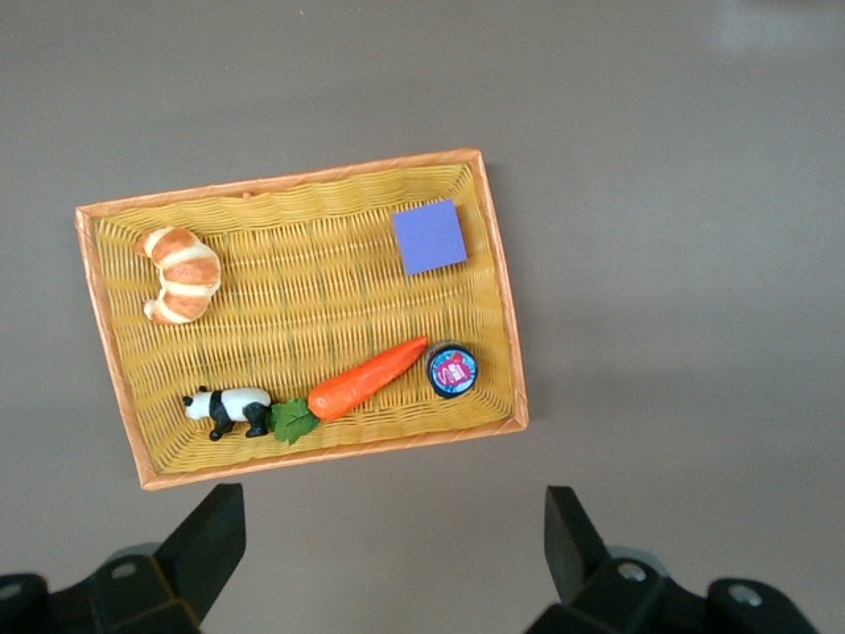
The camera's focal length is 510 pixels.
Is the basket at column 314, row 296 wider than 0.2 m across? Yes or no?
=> Yes.
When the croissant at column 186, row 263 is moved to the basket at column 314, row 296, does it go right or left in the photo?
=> Right.
